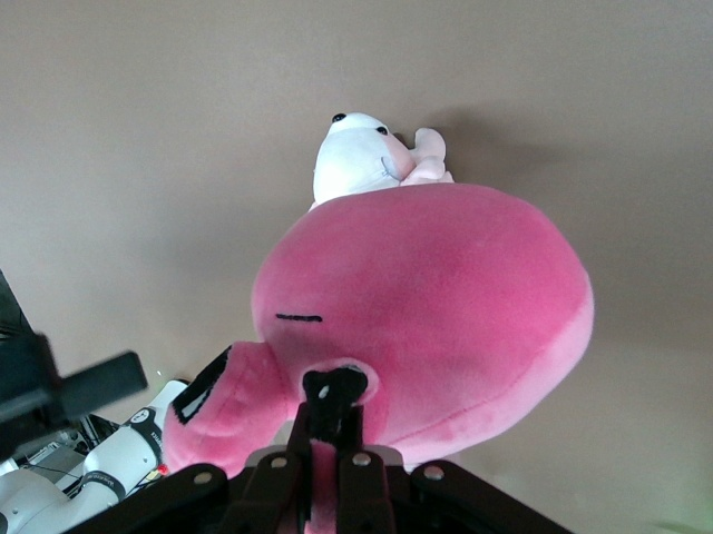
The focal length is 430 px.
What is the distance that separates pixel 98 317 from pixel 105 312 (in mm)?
53

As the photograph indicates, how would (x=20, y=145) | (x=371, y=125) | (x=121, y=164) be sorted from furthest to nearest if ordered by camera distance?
1. (x=20, y=145)
2. (x=121, y=164)
3. (x=371, y=125)

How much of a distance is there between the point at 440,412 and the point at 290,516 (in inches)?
3.27

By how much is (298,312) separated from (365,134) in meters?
0.254

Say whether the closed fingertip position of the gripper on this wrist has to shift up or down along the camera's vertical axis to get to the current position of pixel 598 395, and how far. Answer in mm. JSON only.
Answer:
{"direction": "down", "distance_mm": 103}

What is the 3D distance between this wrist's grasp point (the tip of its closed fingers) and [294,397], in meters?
0.026

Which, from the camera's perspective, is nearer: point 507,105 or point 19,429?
point 19,429

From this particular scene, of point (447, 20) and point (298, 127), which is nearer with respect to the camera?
point (447, 20)

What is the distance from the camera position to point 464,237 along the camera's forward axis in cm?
20.2

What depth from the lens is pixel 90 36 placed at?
704 mm

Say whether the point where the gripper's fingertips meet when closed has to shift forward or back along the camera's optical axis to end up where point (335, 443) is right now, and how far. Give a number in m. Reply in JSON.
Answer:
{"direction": "back", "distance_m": 0.034}

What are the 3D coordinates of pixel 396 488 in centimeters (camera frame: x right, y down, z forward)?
(0.9, 5.7, 11.1)

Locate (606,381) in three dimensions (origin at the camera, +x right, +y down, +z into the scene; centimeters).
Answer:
(30.9, 14.1, 53.5)

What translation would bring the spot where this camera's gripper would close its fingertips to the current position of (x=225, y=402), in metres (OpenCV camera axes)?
(-0.042, -0.007, 0.005)

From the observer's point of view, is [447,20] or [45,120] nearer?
[447,20]

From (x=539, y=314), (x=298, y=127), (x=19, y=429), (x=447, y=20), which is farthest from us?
(x=298, y=127)

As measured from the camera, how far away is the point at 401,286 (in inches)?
7.45

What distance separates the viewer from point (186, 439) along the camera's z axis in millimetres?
160

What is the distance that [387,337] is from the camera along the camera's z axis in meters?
0.179

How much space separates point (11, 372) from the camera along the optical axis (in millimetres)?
256

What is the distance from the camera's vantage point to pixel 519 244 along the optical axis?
20.3 cm

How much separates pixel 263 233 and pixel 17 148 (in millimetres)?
686

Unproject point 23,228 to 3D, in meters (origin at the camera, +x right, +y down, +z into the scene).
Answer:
(-0.856, -0.103, 1.090)

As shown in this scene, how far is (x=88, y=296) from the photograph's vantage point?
3.545 ft

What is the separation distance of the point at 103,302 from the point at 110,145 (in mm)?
441

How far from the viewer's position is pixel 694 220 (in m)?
0.423

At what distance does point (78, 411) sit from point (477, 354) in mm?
243
